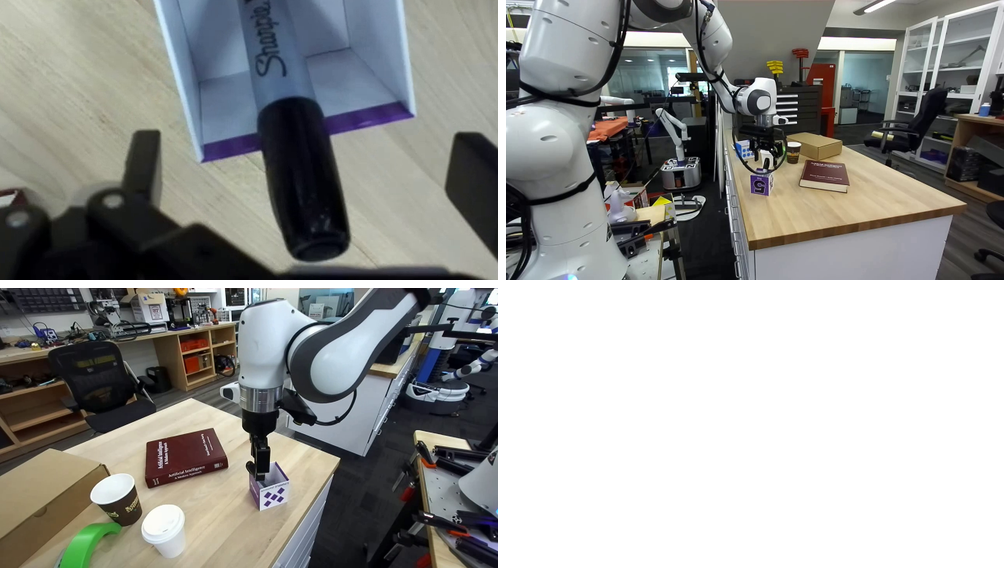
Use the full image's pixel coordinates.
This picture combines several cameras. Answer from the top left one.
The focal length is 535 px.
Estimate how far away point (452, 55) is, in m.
0.270
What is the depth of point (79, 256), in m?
0.111
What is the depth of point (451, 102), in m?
0.280
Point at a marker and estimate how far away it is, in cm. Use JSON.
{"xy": [288, 105], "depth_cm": 17.6}
